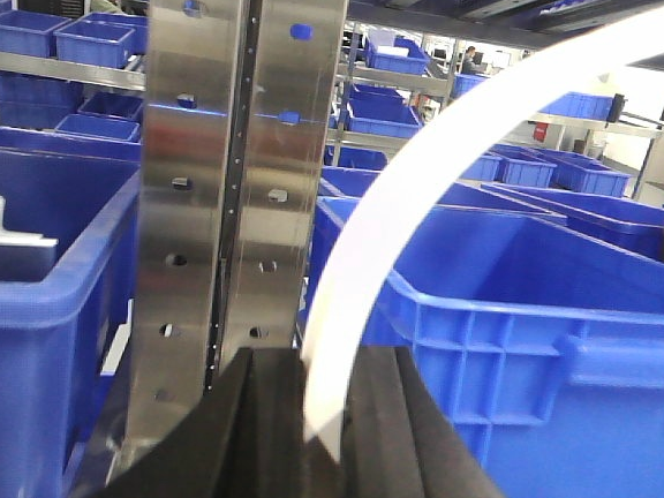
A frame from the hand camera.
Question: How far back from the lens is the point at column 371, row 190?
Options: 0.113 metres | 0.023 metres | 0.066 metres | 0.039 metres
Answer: 0.113 metres

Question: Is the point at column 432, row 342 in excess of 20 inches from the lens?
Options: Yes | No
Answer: No

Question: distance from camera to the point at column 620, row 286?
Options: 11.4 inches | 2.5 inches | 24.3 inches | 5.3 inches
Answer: 24.3 inches

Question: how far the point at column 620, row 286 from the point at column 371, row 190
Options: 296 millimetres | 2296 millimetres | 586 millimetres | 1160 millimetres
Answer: 586 millimetres

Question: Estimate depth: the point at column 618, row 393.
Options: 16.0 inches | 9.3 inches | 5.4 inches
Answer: 16.0 inches

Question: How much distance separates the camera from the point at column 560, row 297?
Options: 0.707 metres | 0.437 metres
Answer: 0.707 metres

